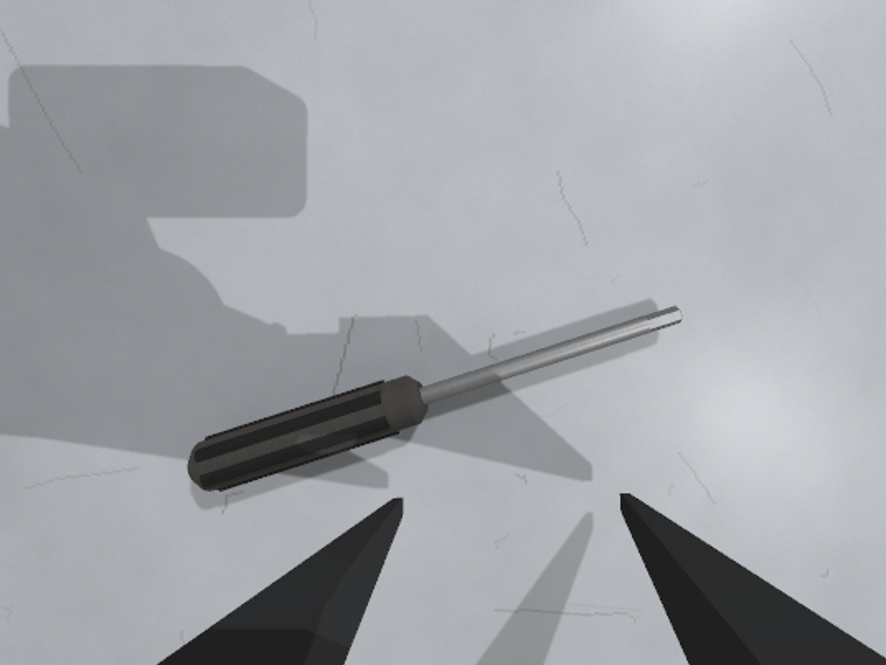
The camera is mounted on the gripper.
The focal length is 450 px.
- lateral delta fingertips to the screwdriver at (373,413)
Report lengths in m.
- 0.038 m left
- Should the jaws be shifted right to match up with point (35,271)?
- no
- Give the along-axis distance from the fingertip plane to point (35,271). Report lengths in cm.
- about 0.8 cm
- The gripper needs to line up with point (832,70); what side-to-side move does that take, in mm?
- 98 mm right
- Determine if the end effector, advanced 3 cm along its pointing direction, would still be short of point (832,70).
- no
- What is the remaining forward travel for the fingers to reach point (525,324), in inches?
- about 0.5 in
